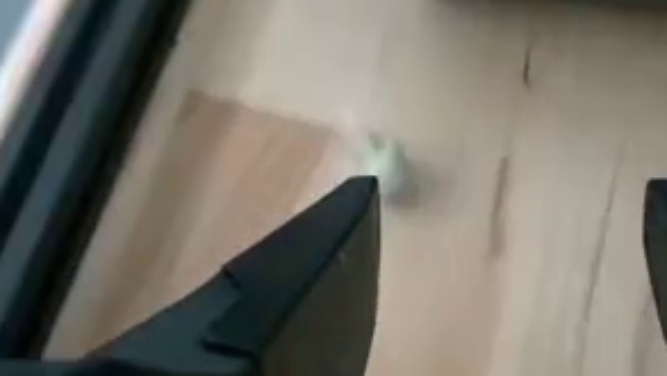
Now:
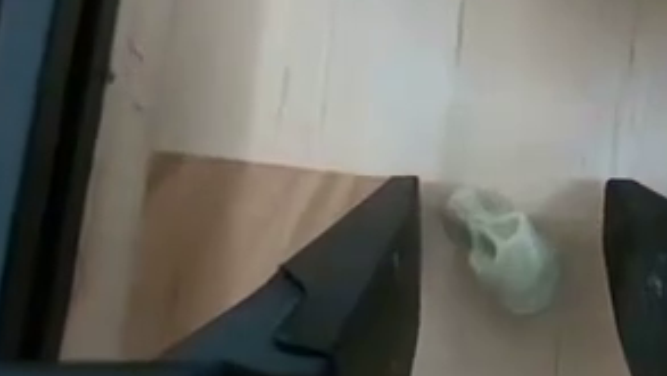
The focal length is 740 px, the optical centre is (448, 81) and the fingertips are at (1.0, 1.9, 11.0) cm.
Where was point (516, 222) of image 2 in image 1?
[394, 156]
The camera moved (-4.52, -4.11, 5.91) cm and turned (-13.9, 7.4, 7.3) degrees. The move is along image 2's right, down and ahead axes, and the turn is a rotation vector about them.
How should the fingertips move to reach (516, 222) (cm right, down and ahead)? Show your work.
Same point in image 1: (394, 156)
Lens distortion: small
Without the rotation = (394, 156) rotated by (13.9, -7.4, -7.3) degrees = (294, -12)
Parallax in y = -12 - 222 = -234 px
Pixels from centre = -12 - 81 = -93 px
Depth = (focal length * move down - pixels from centre * move ahead) / parallax = (740 * (-4.11) - (-93) * 5.91) / (-234) = (-3041.4 - (-549.63)) / (-234) = -2491.77 / (-234) = 10.6 cm
Right of the camera = (x - centre x) * depth / focal length = (516 - 448) * 10.6 / 740 = 1.0 cm
Down from the camera = (y - centre y) * depth / focal length = (222 - 81) * 10.6 / 740 = 2.0 cm
Offset = (right, down, depth) - fingertips = (1.0, 2.0, 10.6) - (1.0, 1.9, 11.0) = (0.0, 0.1, -0.4) cm
Between the fingers? yes
